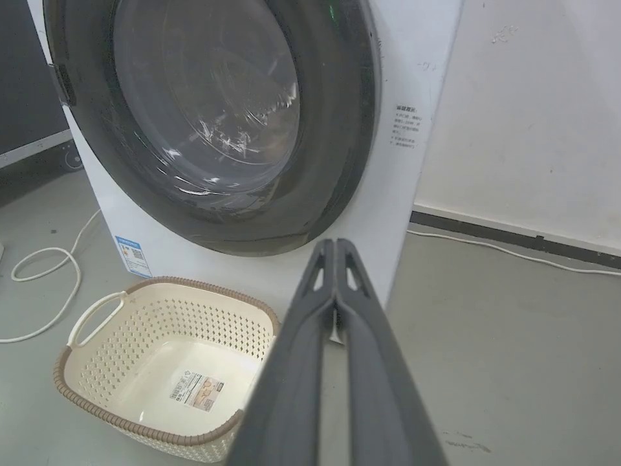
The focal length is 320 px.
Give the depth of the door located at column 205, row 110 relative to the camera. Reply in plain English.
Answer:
The estimated depth of the door located at column 205, row 110 from the camera is 49.3 centimeters.
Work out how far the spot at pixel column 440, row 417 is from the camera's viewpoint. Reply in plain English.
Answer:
The spot at pixel column 440, row 417 appears at a camera distance of 54.7 centimeters.
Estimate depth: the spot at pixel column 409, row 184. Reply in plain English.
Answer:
The depth of the spot at pixel column 409, row 184 is 39.1 centimeters.
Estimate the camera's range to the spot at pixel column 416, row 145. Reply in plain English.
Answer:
Seen from the camera, the spot at pixel column 416, row 145 lies at a depth of 36.3 centimeters.
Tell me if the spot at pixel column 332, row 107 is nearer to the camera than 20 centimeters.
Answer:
No
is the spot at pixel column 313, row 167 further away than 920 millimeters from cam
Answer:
No
